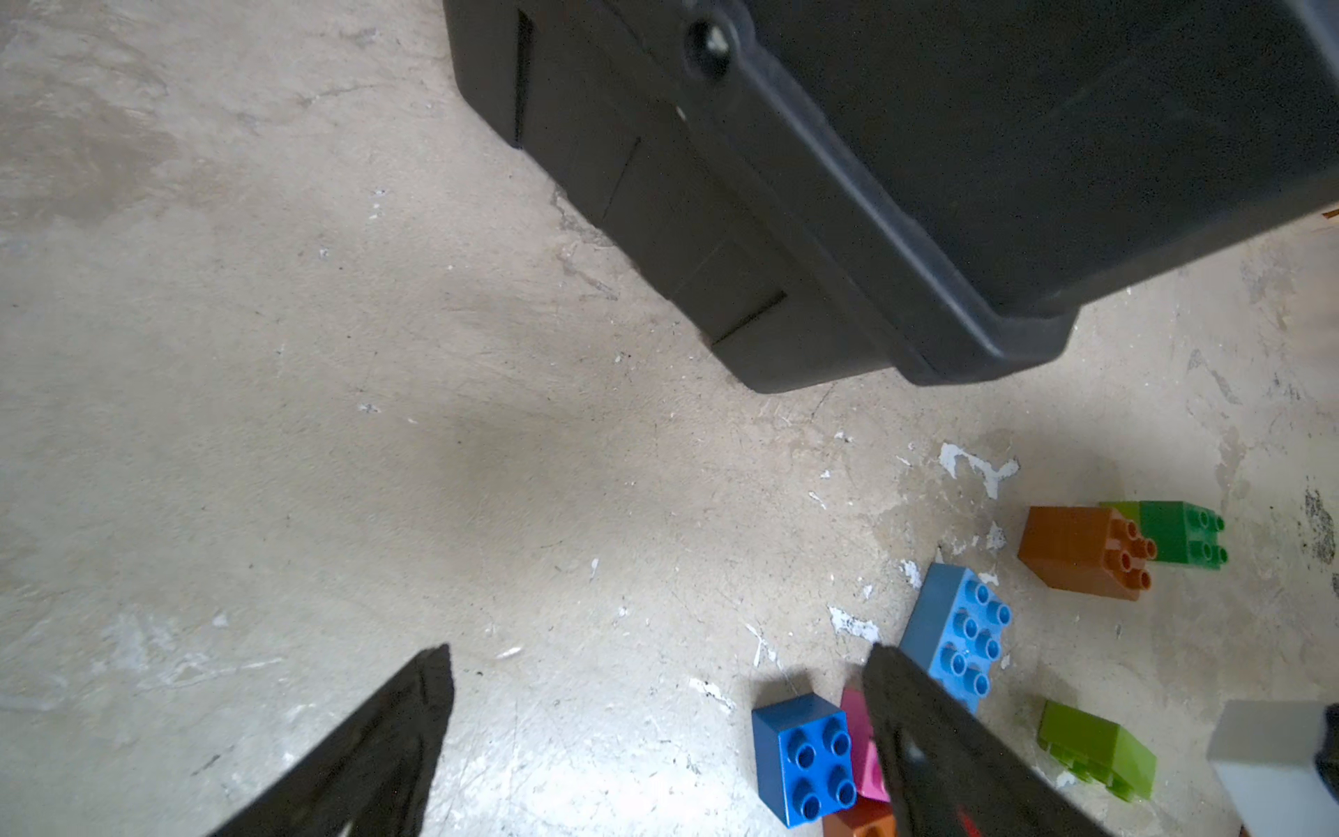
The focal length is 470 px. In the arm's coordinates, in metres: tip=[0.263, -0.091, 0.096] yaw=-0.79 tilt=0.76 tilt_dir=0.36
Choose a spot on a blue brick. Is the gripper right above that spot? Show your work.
Blue brick: at (802, 736)
Where the gripper would land: (581, 604)
Gap right in the picture ≈ 0.082 m
Gap up in the picture ≈ -0.046 m
Picture right, in the arm's axes = (cos(yaw), sin(yaw)) = (cos(-0.79), sin(-0.79)) = (0.704, -0.710)
Picture up, in the arm's axes = (-sin(yaw), cos(yaw)) = (0.710, 0.704)
Move = gap right × picture right + gap up × picture up = 0.082 × (0.704, -0.710) + (-0.046) × (0.710, 0.704) = (0.025, -0.091) m
Target = tip + move = (0.263, -0.091) + (0.025, -0.091) = (0.288, -0.182) m
Distance to move = √(0.025² + (-0.091)²) = 0.094 m
Lined up (within 0.02 m)? 0.094 ≥ 0.02, so no
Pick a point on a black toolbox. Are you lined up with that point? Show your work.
Black toolbox: at (876, 181)
Where the gripper would land: (581, 604)
Gap right in the picture ≈ 0.036 m
Gap up in the picture ≈ 0.095 m
Picture right, in the arm's axes = (cos(yaw), sin(yaw)) = (cos(-0.79), sin(-0.79)) = (0.704, -0.710)
Picture up, in the arm's axes = (-sin(yaw), cos(yaw)) = (0.710, 0.704)
Move = gap right × picture right + gap up × picture up = 0.036 × (0.704, -0.710) + 0.095 × (0.710, 0.704) = (0.093, 0.041) m
Target = tip + move = (0.263, -0.091) + (0.093, 0.041) = (0.356, -0.050) m
Distance to move = √(0.093² + 0.041²) = 0.102 m
Lined up (within 0.02 m)? 0.102 ≥ 0.02, so no
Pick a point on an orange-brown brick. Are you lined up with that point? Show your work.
Orange-brown brick: at (1085, 550)
Where the gripper would land: (581, 604)
Gap right in the picture ≈ 0.245 m
Gap up in the picture ≈ 0.014 m
Picture right, in the arm's axes = (cos(yaw), sin(yaw)) = (cos(-0.79), sin(-0.79)) = (0.704, -0.710)
Picture up, in the arm's axes = (-sin(yaw), cos(yaw)) = (0.710, 0.704)
Move = gap right × picture right + gap up × picture up = 0.245 × (0.704, -0.710) + 0.014 × (0.710, 0.704) = (0.182, -0.164) m
Target = tip + move = (0.263, -0.091) + (0.182, -0.164) = (0.445, -0.255) m
Distance to move = √(0.182² + (-0.164)²) = 0.245 m
Lined up (within 0.02 m)? 0.245 ≥ 0.02, so no
